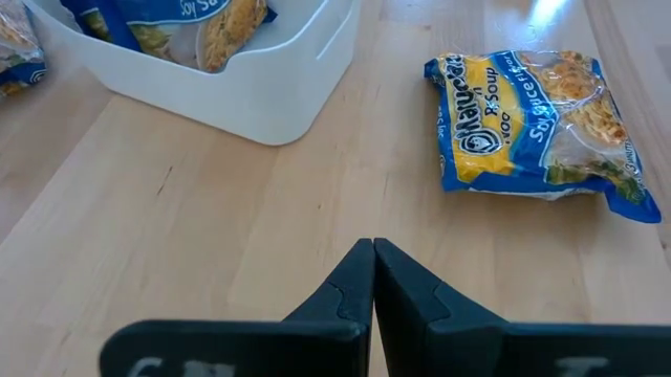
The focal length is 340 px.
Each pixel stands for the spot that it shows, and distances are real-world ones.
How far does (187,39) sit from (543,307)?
269mm

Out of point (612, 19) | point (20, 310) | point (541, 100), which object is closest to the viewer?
point (20, 310)

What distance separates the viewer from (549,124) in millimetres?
197

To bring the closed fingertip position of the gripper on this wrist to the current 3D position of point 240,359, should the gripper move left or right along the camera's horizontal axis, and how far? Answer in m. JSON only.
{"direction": "left", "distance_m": 0.021}

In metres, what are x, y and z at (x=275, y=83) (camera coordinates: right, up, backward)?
(-0.034, 0.059, -0.185)

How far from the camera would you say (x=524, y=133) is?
19.5 cm

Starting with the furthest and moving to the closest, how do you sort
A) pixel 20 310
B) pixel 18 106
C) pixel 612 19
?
pixel 612 19 > pixel 18 106 > pixel 20 310

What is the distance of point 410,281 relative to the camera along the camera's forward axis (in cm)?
7.4

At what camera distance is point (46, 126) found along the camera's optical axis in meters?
0.242

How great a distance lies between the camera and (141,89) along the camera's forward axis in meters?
0.233

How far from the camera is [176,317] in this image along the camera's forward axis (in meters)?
0.173

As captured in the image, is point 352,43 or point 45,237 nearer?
point 45,237

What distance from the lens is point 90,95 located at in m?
0.259

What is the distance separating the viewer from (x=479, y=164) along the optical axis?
0.612 ft

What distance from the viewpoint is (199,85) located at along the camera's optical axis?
201 mm

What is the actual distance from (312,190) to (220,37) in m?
0.126

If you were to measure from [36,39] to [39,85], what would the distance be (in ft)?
0.142

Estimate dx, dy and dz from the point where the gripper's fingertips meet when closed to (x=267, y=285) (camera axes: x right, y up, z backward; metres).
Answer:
(-0.048, -0.031, -0.073)

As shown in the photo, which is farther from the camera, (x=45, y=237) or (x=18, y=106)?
(x=18, y=106)

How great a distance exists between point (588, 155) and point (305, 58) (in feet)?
0.545

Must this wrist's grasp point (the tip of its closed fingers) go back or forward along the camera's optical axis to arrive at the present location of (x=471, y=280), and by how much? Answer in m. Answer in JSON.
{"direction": "forward", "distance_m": 0.075}

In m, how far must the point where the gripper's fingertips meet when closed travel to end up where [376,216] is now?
0.096

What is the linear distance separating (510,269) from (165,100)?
244 mm

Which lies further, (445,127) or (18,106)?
(18,106)

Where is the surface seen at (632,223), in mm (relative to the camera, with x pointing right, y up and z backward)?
(177, -19, -202)

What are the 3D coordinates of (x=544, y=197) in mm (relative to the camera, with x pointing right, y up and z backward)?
(118, -3, -192)
